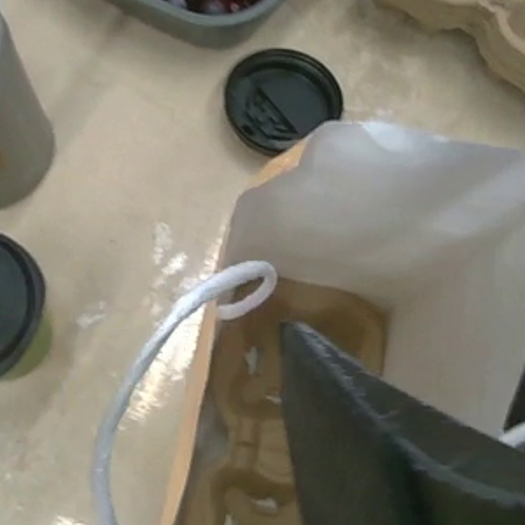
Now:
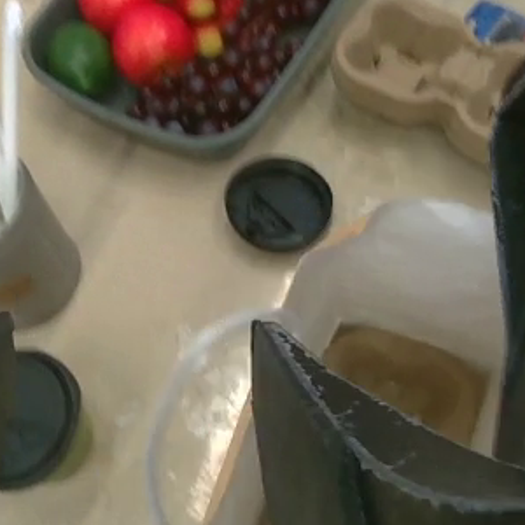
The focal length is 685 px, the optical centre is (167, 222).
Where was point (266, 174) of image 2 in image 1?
[272, 67]
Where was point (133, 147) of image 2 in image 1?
[127, 19]
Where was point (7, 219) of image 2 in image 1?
out of view
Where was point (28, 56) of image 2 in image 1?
out of view
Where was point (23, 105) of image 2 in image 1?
out of view
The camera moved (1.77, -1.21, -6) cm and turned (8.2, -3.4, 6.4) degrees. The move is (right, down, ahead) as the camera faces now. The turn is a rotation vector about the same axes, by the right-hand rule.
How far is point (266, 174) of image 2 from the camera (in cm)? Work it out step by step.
Same point in image 1: (272, 67)
Lens distortion: small
Without the rotation = (272, 67) rotated by (-8.2, 3.4, -6.4) degrees = (299, 154)
Disparity in x = 299 - 266 = 33 px
Pixels from centre = 299 - 167 = 132 px
Depth = (focal length · move right - pixels from centre · move ahead) / disparity = (685 · 1.77 - 132 · (-6)) / 33 = (1212.45 - (-792)) / 33 = 2004.45 / 33 = 60.7 cm
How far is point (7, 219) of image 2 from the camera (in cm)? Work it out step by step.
Same point in image 1: out of view, so can't triangulate
Estimated depth ≈ 46.1 cm
